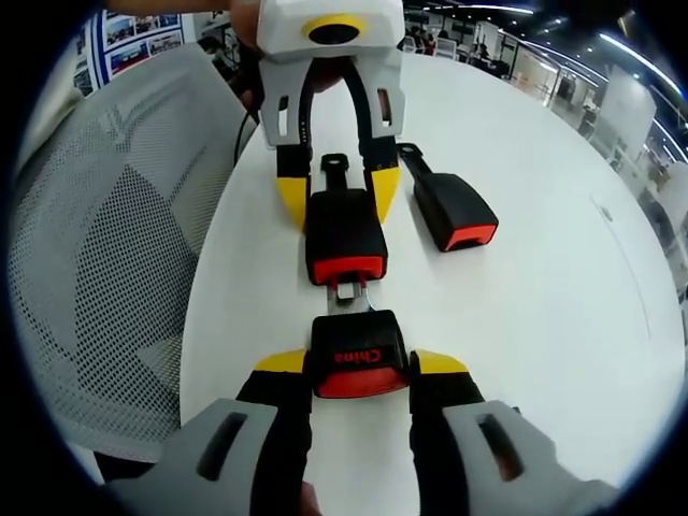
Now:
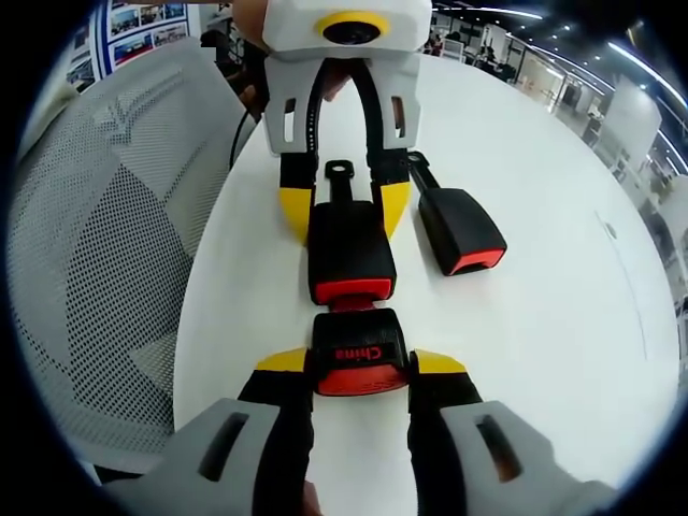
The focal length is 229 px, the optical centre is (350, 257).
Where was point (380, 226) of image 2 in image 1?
[372, 209]
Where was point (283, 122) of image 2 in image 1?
[277, 118]
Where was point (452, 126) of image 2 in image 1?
[443, 119]
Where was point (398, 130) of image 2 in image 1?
[385, 120]
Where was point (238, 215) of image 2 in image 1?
[240, 209]
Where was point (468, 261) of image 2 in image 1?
[461, 237]
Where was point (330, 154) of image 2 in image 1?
[326, 149]
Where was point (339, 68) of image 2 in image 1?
[328, 67]
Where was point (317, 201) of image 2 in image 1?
[313, 190]
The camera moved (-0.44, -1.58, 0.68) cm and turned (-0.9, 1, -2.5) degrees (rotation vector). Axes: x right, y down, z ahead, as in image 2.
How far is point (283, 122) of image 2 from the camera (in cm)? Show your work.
Match in image 1: (277, 118)
Lens distortion: too large to triangulate
Depth ≈ 11.3 cm
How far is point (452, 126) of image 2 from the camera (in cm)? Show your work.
Match in image 1: (443, 119)
Lens distortion: too large to triangulate
Depth ≈ 30.9 cm
